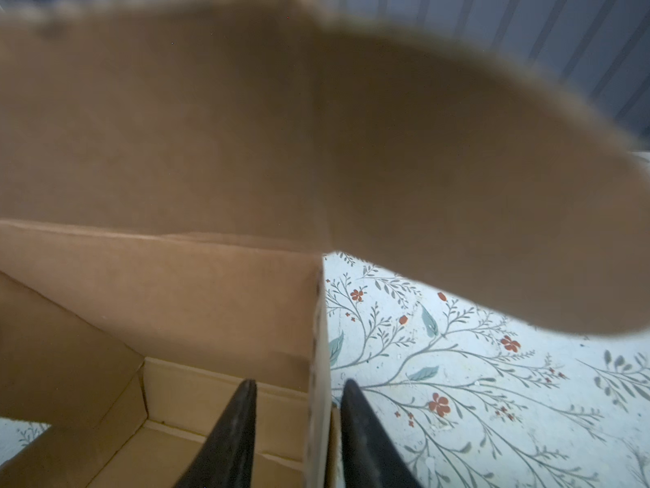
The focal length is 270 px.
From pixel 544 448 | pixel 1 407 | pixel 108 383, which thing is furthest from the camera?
pixel 544 448

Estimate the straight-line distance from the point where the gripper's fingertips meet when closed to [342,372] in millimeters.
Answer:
155

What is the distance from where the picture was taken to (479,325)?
0.28 m

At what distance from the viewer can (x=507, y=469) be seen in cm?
20.7

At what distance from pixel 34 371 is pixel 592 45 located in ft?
2.14

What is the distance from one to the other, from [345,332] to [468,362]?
0.356 feet

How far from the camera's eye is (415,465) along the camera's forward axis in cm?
20.3

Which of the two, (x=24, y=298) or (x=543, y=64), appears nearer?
(x=24, y=298)

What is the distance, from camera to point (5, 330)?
102 mm

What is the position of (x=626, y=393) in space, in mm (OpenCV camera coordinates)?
(243, 113, 246)

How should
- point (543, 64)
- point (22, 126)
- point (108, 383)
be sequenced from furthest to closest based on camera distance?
1. point (543, 64)
2. point (108, 383)
3. point (22, 126)

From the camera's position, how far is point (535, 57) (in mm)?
417

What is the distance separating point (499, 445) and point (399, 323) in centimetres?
10.5

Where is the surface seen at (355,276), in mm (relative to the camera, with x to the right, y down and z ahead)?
(31, 33, 303)

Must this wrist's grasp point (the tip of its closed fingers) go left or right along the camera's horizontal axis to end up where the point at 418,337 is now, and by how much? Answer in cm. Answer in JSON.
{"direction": "right", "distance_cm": 9.3}

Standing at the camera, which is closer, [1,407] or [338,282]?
[1,407]

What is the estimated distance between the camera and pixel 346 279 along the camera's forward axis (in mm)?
300

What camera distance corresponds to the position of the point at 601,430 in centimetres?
22.7

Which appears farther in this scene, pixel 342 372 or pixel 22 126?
pixel 342 372

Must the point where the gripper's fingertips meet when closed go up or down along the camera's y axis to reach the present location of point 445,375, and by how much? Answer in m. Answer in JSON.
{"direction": "down", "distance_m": 0.055}

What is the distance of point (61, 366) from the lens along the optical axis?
12.4cm

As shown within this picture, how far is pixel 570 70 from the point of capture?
1.398ft

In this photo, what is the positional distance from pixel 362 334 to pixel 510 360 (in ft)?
0.42

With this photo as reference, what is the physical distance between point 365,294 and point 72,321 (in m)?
0.23

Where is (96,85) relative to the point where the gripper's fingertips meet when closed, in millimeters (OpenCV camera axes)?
(-28, -73, -56)

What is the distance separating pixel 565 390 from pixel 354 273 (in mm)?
194

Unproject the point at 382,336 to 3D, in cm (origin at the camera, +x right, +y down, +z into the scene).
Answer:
(5.3, 8.1, 26.3)
